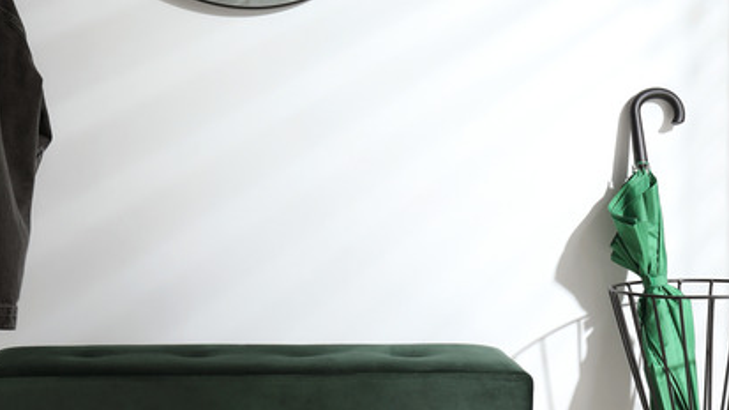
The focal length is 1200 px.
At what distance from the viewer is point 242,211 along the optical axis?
265cm

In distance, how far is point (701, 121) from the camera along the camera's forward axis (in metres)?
2.74

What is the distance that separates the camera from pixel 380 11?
267cm

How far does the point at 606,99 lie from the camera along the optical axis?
2721 millimetres

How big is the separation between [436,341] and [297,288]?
1.10 feet

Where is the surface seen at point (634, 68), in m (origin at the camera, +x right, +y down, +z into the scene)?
(0.59, -0.30, 2.73)

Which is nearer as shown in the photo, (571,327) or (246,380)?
(246,380)

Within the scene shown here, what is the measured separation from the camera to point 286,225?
8.73ft

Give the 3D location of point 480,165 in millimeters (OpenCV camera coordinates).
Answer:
(257, -88, 2698)

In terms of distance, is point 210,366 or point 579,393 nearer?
point 210,366

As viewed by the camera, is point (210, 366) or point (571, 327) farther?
point (571, 327)

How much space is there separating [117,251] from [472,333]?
81cm

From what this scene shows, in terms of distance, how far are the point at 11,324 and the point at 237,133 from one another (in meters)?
0.65

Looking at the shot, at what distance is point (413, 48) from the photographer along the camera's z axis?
2.68m

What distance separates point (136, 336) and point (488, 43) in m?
1.02

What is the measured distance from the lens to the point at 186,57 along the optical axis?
2638mm

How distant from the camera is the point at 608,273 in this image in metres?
2.72

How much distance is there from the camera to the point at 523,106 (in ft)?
8.87

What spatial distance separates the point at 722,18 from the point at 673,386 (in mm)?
827

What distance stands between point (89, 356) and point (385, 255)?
0.69 metres

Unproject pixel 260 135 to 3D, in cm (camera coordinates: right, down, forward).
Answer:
(-23, -16, 265)
